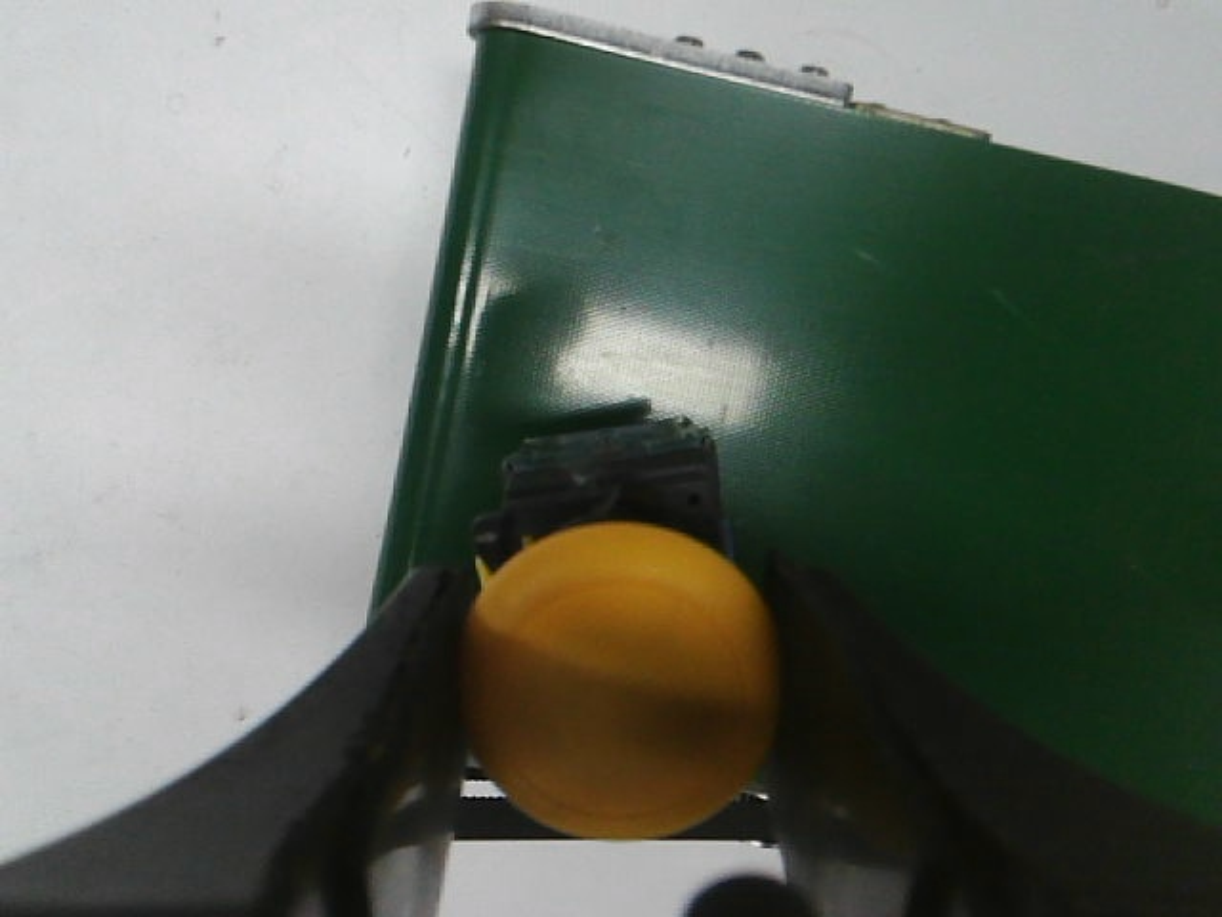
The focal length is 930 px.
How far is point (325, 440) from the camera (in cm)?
26.4
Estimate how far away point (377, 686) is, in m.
0.088
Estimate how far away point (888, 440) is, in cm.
20.8
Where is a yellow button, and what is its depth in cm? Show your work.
Pixel: (621, 688)
Opposite edges: (620, 522), (620, 837)
Apparent size = 837 − 522 = 315 px
Actual size ≈ 3.7 cm
Depth = focal length × actual size / apparent size = 930 × 3.7 / 315 = 10.9 cm
